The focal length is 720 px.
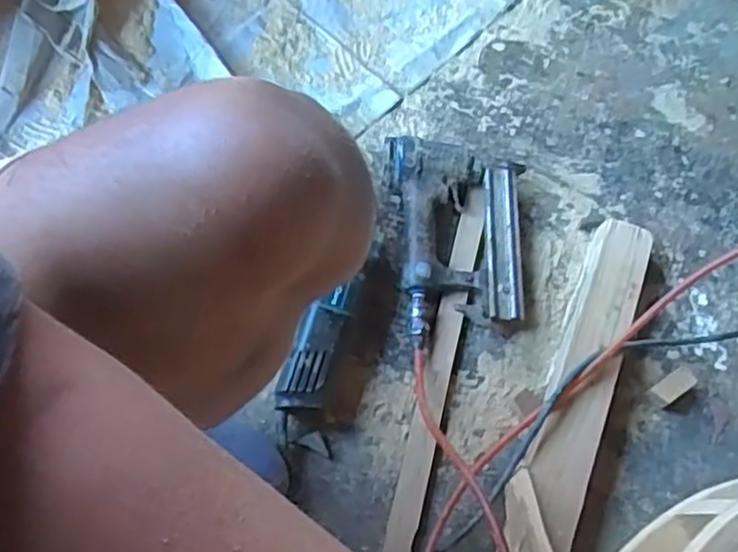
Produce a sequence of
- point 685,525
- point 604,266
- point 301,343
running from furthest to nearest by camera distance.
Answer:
point 604,266, point 301,343, point 685,525

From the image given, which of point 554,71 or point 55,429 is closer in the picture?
point 55,429

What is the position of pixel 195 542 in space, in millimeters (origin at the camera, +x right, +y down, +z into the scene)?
(-42, 65, 174)

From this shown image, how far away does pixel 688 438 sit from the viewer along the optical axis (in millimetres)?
757

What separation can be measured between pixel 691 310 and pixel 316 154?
0.662m

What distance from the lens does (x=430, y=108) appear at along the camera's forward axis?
35.77 inches

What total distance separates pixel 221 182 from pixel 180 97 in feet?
0.185

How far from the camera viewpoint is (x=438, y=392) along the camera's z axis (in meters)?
0.746

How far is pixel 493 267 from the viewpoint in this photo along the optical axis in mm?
787

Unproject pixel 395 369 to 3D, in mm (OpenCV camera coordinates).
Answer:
(29, 100, 769)

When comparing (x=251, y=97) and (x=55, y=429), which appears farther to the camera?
(x=251, y=97)

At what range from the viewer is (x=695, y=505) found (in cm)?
57.7

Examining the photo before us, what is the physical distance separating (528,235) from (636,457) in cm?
27.2

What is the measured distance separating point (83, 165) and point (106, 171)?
0.014 metres

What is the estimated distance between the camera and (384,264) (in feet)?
2.713

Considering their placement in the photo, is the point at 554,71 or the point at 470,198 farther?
the point at 554,71

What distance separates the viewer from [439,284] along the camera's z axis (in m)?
0.786

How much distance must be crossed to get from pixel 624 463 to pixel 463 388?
18.2cm

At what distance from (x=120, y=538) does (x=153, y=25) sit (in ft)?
2.889

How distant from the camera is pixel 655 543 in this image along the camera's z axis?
569 mm

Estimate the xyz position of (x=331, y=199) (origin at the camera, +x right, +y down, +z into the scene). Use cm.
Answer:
(-1.6, -3.2, 30.2)

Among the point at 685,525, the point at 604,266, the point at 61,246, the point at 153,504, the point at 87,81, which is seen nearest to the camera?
the point at 153,504

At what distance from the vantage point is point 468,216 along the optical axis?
0.827 meters
